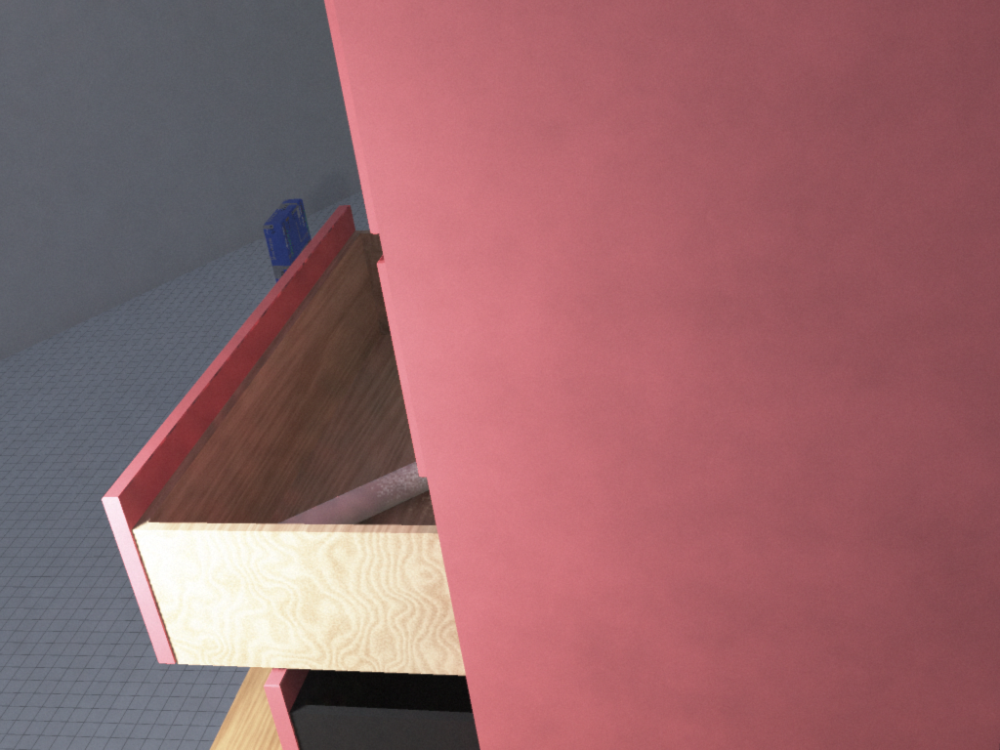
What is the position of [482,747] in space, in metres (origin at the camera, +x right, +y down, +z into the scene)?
(-0.011, 0.240, 0.799)

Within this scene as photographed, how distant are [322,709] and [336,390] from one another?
1.152 ft

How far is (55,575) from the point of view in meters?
2.85

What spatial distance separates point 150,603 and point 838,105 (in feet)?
1.77

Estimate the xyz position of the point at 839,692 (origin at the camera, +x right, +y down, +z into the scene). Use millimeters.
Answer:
(197, 184, 718)

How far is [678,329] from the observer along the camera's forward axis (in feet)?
2.04

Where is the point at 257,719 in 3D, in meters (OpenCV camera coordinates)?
(-0.202, 0.286, 1.030)

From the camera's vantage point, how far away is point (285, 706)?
0.84m

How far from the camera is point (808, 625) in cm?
69.8

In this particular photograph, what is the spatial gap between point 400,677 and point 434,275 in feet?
1.64

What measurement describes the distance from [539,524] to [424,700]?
1.177 feet

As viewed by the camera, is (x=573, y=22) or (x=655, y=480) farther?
(x=655, y=480)

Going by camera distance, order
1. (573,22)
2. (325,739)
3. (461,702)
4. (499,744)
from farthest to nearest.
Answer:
(461,702)
(325,739)
(499,744)
(573,22)

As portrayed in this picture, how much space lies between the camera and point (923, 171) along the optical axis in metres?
0.56

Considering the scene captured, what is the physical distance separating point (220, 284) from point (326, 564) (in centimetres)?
358.6

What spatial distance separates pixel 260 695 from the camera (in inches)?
41.52

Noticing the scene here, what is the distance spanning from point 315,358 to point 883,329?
0.59m

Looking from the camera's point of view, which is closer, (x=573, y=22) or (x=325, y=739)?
(x=573, y=22)

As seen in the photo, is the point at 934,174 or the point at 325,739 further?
the point at 325,739

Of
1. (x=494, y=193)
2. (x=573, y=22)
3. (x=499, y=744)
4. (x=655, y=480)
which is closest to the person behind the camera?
(x=573, y=22)

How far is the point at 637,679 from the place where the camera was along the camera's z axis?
0.74 m

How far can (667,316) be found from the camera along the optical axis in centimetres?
61.9

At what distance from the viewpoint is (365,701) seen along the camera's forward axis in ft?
3.19
